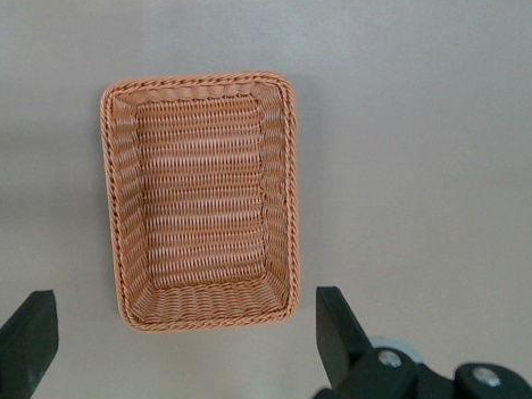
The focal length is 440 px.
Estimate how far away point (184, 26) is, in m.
0.597
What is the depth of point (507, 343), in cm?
68.2
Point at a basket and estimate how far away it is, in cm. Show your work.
Position in the image: (199, 150)
Endpoints: (195, 76), (210, 327)
Apparent span = √((210 − 195)² + (327 − 76)²) = 251 px
Physical span ≈ 34.0 cm
Distance from the camera = focal length × physical span ÷ apparent span = 440 × 34.0 ÷ 251 = 59.6 cm
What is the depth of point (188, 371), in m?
0.672
